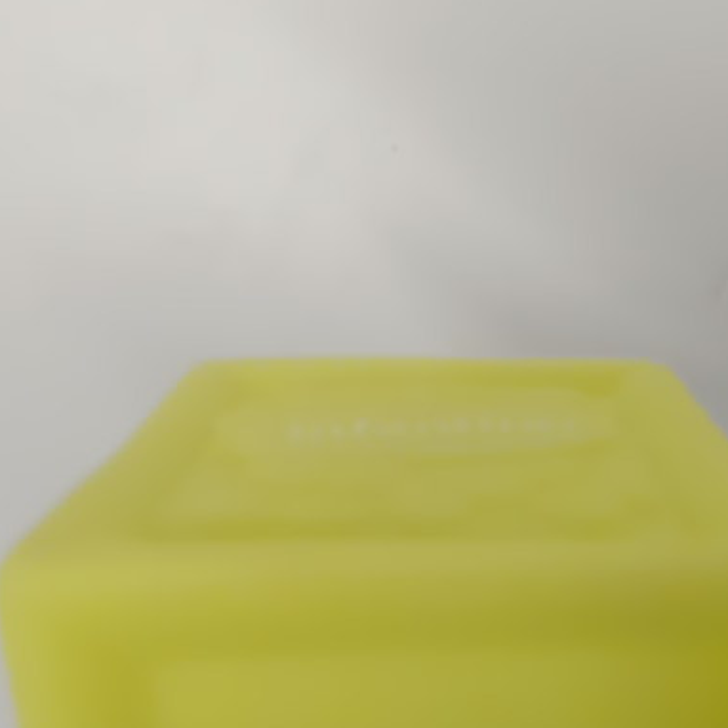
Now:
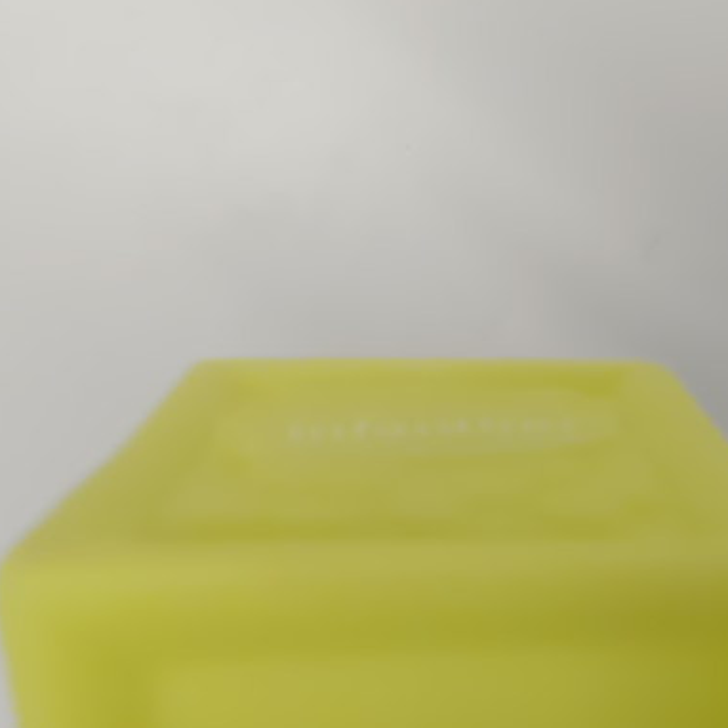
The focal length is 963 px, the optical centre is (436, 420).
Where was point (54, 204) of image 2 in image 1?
out of view
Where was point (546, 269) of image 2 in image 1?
[581, 311]
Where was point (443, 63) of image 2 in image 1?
[444, 37]
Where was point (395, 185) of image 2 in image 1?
[380, 201]
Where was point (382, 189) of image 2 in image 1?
[363, 206]
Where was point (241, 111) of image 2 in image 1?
[172, 101]
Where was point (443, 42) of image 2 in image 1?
[444, 8]
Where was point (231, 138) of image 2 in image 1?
[160, 137]
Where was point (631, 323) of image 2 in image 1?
[694, 381]
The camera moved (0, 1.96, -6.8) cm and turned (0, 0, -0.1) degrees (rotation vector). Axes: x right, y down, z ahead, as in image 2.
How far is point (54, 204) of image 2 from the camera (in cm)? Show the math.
In image 1: out of view, so can't triangulate
Estimated depth ≈ 27.2 cm
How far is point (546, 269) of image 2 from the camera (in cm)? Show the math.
In image 1: (581, 311)
Lens distortion: small
Without the rotation = (581, 311) rotated by (0, 0, 0.1) degrees = (581, 311)
Parallax in y = 311 - 269 = 42 px
Pixels from centre = 311 - 420 = -109 px
Depth = (focal length * move down - pixels from centre * move ahead) / parallax = (963 * 1.96 - (-109) * (-6.8)) / 42 = (1887.48 - 741.2) / 42 = 1146.28 / 42 = 27.3 cm
